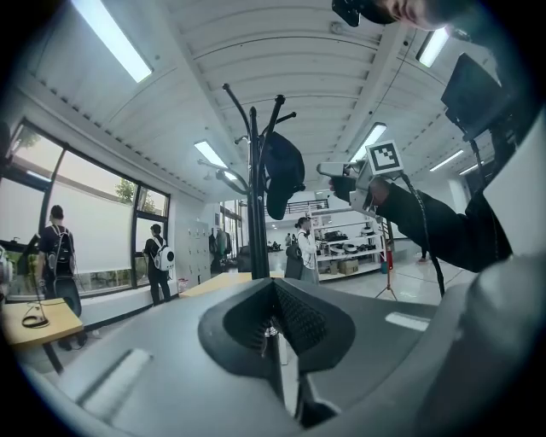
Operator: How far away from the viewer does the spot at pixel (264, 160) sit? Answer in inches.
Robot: 12.9
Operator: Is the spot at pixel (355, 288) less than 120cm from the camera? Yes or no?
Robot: No.
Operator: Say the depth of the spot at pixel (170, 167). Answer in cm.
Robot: 231.4
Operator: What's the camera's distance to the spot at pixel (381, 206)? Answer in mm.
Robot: 257
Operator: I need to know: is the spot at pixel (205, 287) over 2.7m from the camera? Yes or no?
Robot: No.
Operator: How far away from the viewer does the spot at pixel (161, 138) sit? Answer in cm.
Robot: 151.9
